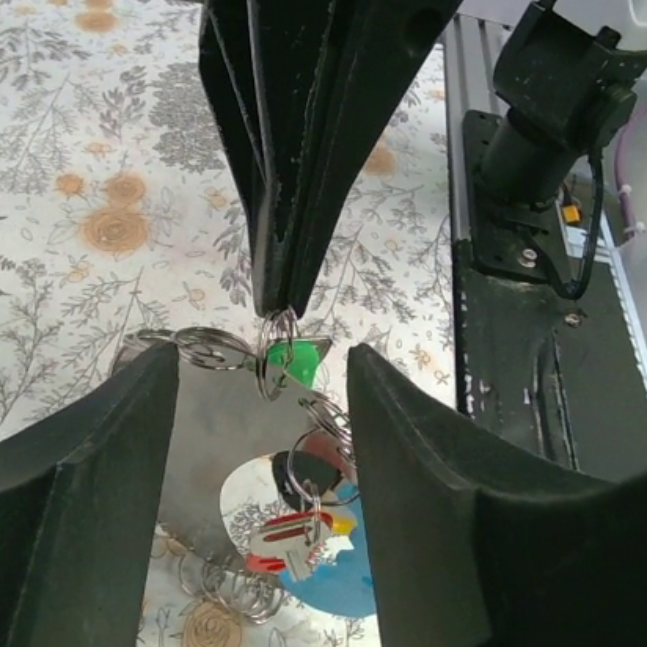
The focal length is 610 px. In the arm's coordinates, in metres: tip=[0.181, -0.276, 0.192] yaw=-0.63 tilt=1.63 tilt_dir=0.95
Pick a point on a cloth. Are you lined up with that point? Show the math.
Cloth: at (3, 192)
Going straight down, the gripper lands at: (250, 393)
Gap right in the picture ≈ -0.160 m
Gap up in the picture ≈ 0.241 m
Picture right, in the arm's axes = (cos(yaw), sin(yaw)) = (cos(-0.63), sin(-0.63)) = (0.808, -0.589)
Picture up, in the arm's axes = (-sin(yaw), cos(yaw)) = (0.589, 0.808)
Move = gap right × picture right + gap up × picture up = -0.160 × (0.808, -0.589) + 0.241 × (0.589, 0.808) = (0.013, 0.289) m
Target = tip + move = (0.181, -0.276) + (0.013, 0.289) = (0.194, 0.013) m
Length of the move = √(0.013² + 0.289²) = 0.289 m
Lined up (within 0.02 m)? 0.289 ≥ 0.02, so no
